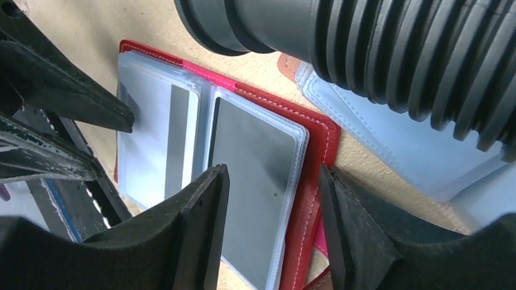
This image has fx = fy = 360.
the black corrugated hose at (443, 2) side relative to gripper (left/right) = right
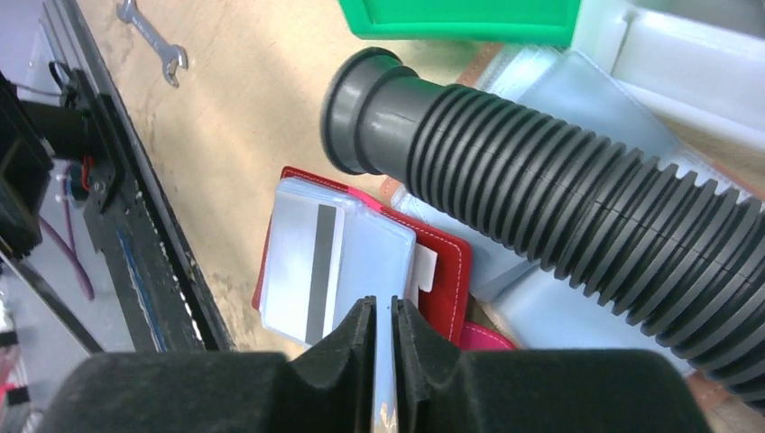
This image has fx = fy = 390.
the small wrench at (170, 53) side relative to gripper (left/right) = left
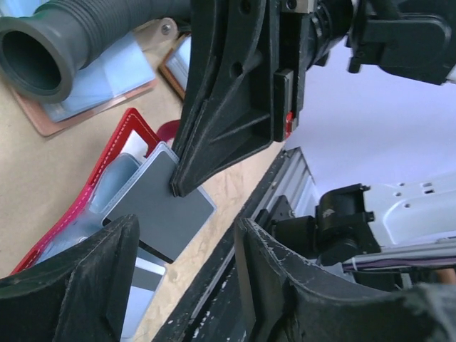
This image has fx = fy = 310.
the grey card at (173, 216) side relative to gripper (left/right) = left
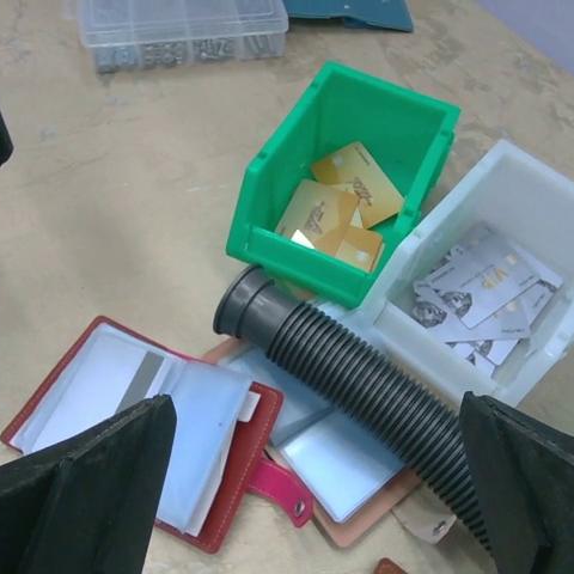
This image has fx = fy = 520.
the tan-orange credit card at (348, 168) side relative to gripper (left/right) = right
